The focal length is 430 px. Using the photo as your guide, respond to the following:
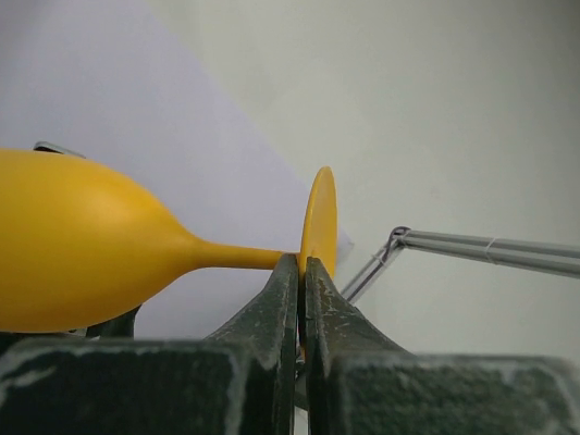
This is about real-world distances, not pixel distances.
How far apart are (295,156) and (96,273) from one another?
2.915ft

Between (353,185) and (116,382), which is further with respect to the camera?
(353,185)

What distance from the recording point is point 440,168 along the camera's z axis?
1131 mm

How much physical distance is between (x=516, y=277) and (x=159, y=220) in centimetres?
127.3

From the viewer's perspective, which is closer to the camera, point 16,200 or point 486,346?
point 16,200

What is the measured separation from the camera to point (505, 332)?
1.185 m

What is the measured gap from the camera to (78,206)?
0.392 feet

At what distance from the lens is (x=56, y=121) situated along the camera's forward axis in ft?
2.663

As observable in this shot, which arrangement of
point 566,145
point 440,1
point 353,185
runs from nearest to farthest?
point 353,185 < point 440,1 < point 566,145

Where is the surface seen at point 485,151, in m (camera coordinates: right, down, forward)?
(0.557, -0.187, 1.183)

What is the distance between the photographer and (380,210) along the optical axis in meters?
1.078

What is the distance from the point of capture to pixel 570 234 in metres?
1.303

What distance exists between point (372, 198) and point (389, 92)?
0.273 meters

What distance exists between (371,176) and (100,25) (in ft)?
2.219

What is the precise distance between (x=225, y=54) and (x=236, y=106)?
11.6 centimetres

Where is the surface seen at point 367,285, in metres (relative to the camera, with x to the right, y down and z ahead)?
(0.165, 0.145, 0.907)

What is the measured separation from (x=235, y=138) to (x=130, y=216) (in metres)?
0.813

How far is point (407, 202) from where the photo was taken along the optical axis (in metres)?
1.102

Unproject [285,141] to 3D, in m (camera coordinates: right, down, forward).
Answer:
(-0.009, -0.174, 0.982)

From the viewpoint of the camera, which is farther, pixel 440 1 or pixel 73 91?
pixel 440 1

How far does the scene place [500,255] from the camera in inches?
23.59

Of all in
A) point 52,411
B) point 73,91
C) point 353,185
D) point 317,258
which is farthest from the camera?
point 353,185

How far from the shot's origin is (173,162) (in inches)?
34.66
